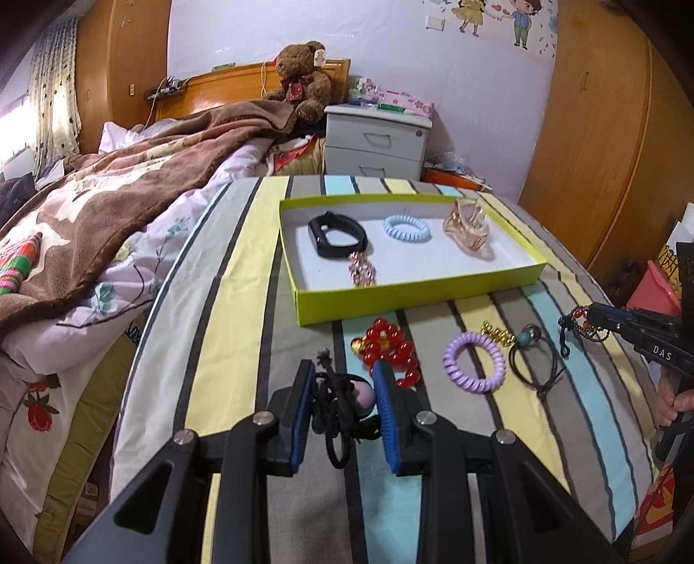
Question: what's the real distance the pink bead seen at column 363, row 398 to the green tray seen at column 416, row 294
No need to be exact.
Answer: 118 millimeters

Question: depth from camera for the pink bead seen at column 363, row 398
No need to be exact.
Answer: 105 millimeters

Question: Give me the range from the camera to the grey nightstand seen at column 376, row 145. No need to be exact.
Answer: 885 millimeters

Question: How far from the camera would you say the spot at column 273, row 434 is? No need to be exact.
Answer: 71 millimeters

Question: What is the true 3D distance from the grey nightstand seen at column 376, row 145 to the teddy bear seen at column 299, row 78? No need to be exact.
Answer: 500 millimeters

